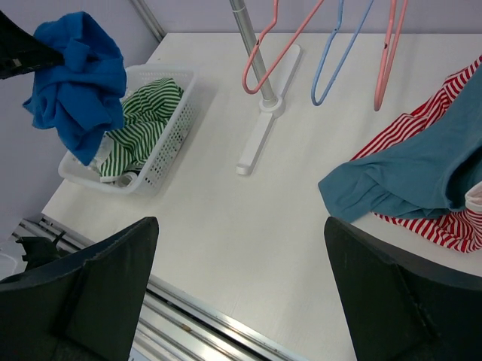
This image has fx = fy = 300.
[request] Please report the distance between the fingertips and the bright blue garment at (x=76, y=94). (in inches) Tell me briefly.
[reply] 16.6 inches from the fingertips.
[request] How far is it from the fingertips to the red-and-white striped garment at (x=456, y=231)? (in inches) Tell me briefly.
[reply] 16.6 inches.
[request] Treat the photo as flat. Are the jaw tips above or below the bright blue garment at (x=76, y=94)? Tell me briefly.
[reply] In the photo, the jaw tips are below the bright blue garment at (x=76, y=94).
